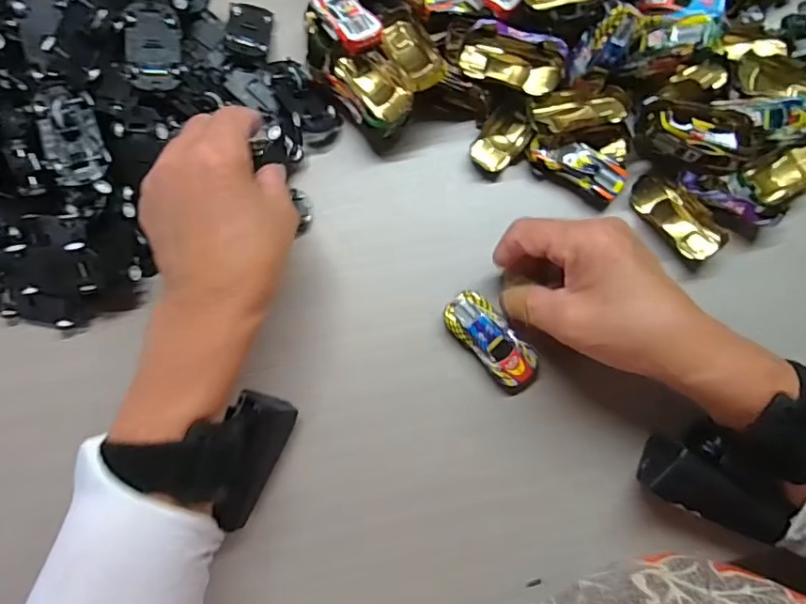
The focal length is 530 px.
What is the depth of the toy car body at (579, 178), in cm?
34.4
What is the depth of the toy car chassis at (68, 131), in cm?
31.0
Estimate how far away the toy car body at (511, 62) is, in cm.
34.6
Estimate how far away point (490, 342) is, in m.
0.312
